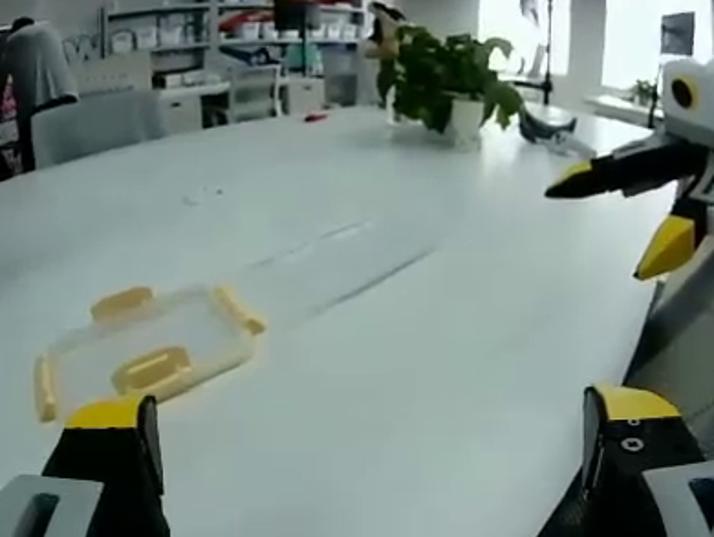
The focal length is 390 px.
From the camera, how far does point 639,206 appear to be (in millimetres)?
558

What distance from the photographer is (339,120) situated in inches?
46.69

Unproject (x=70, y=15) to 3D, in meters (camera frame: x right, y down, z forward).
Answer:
(-3.521, -2.832, 2.926)

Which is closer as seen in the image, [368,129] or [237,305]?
[237,305]

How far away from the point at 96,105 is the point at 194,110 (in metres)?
1.982

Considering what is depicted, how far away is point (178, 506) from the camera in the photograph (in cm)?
17.7

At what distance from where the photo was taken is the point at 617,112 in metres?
3.589

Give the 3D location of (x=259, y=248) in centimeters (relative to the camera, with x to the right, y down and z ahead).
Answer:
(-11.4, -2.2, 44.1)

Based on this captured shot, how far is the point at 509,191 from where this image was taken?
0.609m

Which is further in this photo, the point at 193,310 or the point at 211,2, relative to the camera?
the point at 211,2

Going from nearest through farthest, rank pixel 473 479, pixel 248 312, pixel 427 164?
pixel 473 479 < pixel 248 312 < pixel 427 164

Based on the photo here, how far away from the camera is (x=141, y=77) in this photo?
2.554 m

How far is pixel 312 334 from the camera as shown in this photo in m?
0.317

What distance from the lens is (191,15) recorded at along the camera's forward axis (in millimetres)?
3853

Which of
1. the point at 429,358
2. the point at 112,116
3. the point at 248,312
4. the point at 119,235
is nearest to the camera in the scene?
the point at 429,358

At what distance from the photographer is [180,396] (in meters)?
0.251

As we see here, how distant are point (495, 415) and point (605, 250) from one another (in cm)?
31.6

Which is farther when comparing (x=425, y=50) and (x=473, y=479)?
(x=425, y=50)

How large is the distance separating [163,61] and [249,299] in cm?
502.7

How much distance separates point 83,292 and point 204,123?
2946 mm

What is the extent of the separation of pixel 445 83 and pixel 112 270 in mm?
731

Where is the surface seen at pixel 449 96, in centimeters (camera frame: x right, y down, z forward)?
(20.7, -38.1, 79.0)

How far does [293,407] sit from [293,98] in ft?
10.587
